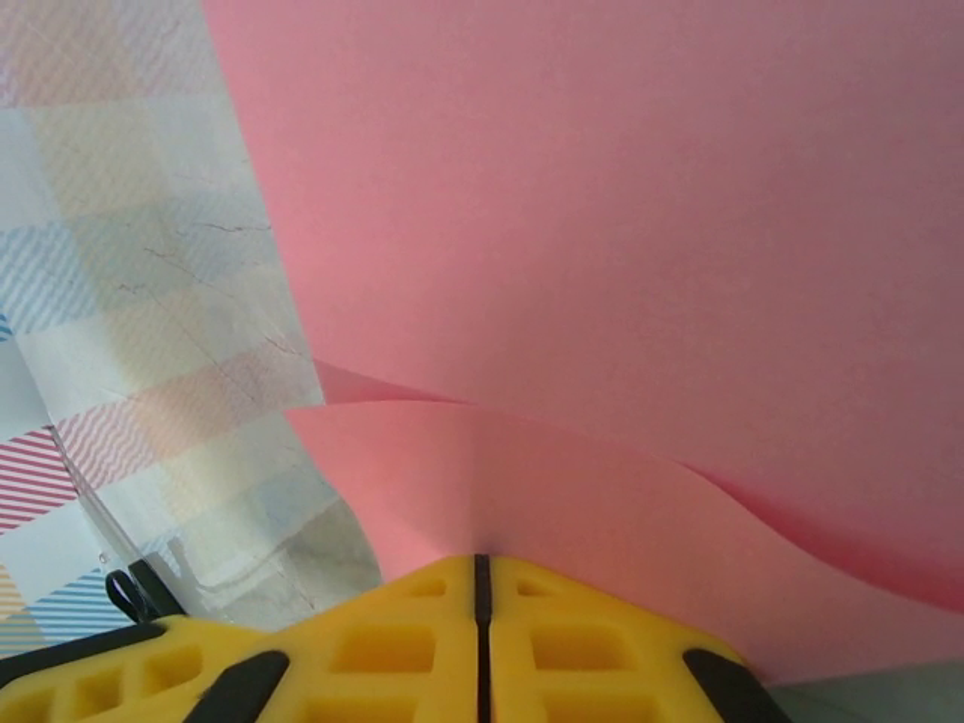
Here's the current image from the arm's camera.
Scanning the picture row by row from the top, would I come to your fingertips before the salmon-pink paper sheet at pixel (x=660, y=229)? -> No.
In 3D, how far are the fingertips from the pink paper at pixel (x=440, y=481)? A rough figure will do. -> The pink paper at pixel (x=440, y=481) is 2 centimetres away.
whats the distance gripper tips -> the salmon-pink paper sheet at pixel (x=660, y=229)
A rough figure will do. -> 6 centimetres in a straight line.
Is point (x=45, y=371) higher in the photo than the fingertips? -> Yes.
